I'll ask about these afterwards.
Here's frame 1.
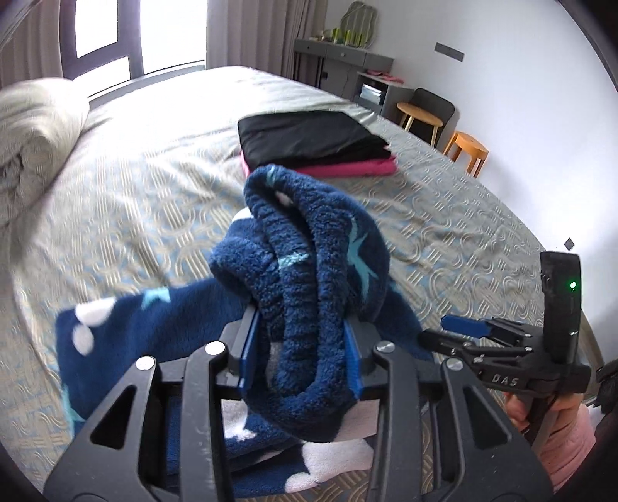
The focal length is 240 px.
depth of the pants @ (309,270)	10.7 cm
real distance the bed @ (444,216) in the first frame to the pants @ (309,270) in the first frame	41.1 cm
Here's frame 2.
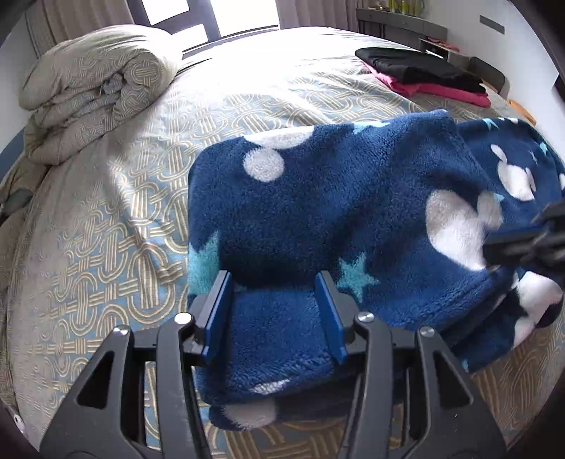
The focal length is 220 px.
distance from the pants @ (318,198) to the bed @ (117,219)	28.3 cm
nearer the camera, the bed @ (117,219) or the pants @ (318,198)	the pants
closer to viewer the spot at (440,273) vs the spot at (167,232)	the spot at (440,273)
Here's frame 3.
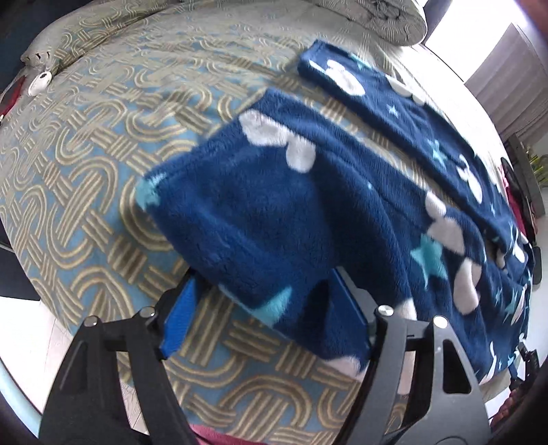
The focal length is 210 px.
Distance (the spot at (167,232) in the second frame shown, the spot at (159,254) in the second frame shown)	2.8 cm
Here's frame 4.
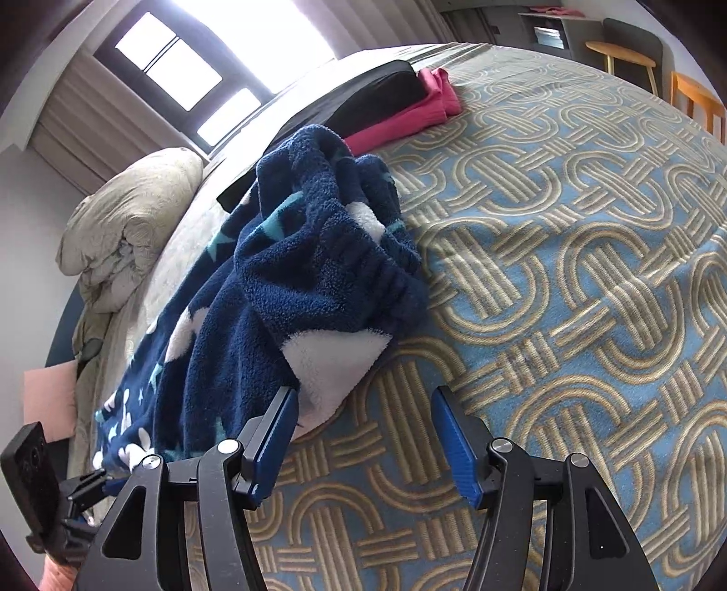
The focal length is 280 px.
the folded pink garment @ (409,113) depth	24.4 cm
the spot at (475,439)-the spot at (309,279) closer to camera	the spot at (475,439)
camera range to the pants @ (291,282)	13.8 cm
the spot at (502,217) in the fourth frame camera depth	16.0 cm
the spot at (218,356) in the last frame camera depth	16.8 cm
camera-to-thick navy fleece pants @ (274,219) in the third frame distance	13.3 cm
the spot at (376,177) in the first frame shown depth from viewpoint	44.7 cm
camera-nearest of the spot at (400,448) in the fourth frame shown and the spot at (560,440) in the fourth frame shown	the spot at (560,440) in the fourth frame shown
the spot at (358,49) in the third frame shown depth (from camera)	33.5 cm
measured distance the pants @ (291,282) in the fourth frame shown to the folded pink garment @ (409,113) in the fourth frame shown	24.5 cm
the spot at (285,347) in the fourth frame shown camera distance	12.7 cm
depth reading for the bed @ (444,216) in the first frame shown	40.2 cm
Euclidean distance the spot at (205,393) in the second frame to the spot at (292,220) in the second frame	10.2 cm
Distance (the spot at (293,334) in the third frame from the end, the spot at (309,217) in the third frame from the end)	6.5 cm
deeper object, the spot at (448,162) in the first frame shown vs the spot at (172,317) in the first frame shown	the spot at (448,162) in the first frame shown
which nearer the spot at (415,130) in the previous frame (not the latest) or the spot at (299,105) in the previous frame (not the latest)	the spot at (299,105) in the previous frame (not the latest)
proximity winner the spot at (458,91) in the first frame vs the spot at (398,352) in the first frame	the spot at (398,352) in the first frame
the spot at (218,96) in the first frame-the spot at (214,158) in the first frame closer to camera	the spot at (214,158) in the first frame
